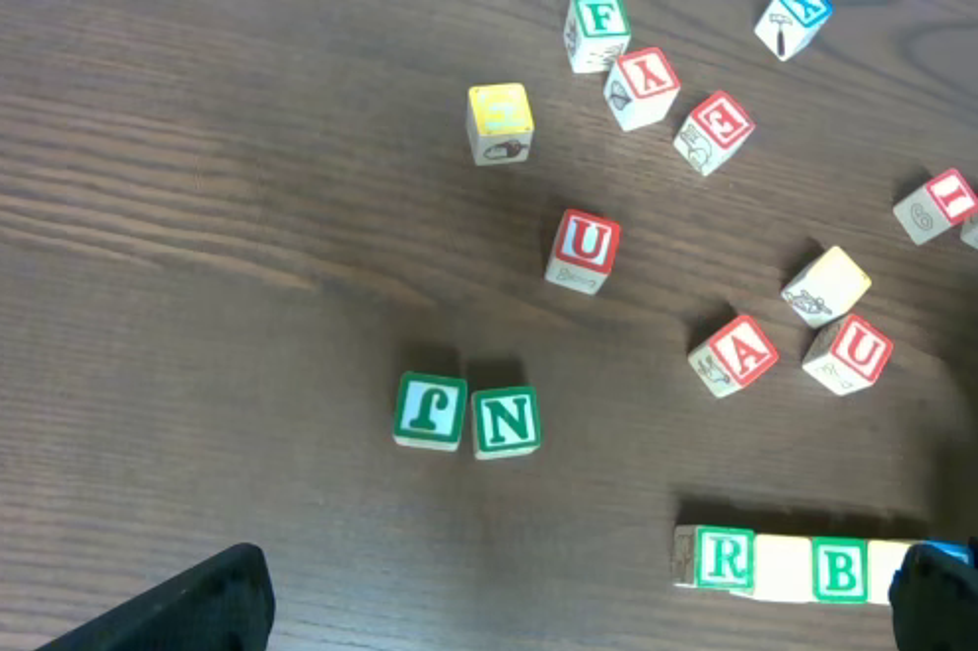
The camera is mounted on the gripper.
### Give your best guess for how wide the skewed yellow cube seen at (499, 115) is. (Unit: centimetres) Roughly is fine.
Approximately 3 centimetres.

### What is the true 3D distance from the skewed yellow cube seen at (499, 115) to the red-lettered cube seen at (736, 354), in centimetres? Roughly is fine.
Approximately 18 centimetres.

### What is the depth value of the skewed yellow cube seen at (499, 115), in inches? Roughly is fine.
Approximately 13 inches.

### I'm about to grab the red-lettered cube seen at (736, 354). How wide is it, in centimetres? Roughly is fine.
Approximately 4 centimetres.

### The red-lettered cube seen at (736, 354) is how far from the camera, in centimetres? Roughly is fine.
Approximately 33 centimetres.

